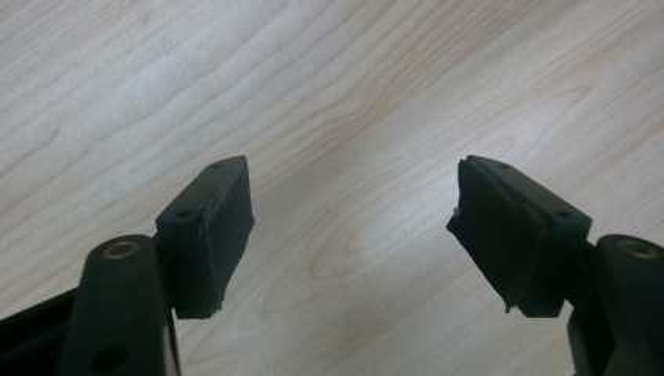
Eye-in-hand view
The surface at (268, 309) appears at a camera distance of 17 centimeters.
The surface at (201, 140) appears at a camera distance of 17 centimeters.
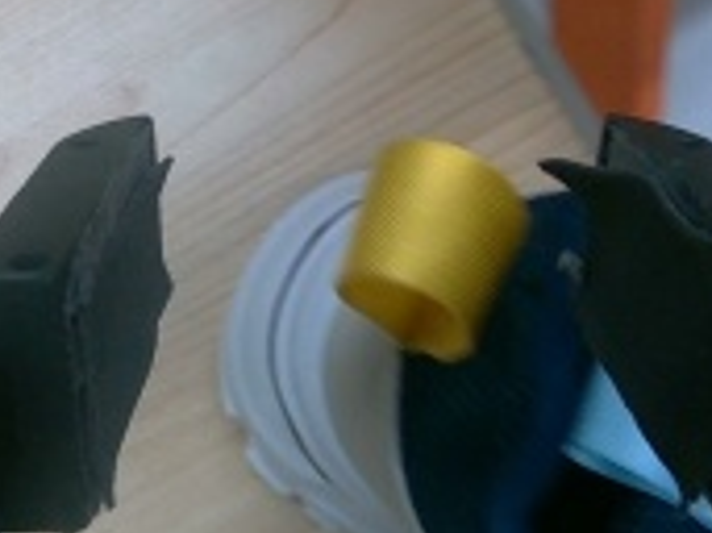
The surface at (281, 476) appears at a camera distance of 21 centimeters.
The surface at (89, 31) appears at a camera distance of 21 centimeters.
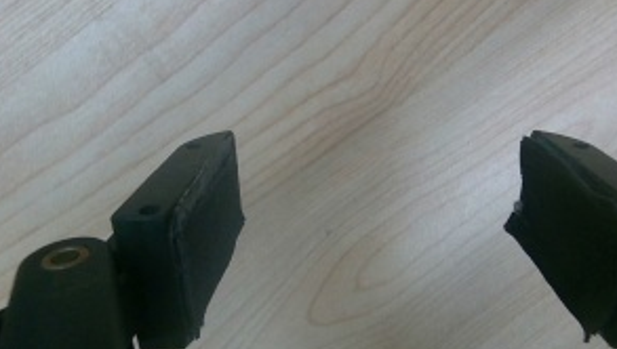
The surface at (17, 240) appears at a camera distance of 17 centimeters.
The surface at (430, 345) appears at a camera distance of 17 centimeters.
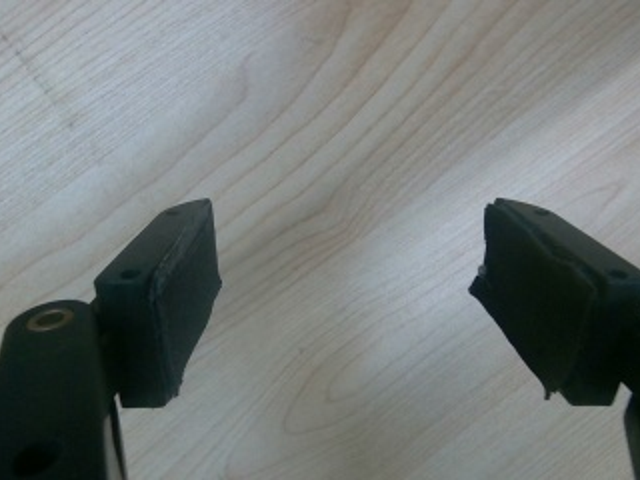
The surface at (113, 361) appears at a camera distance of 8 centimeters.
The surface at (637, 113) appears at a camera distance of 18 centimeters.
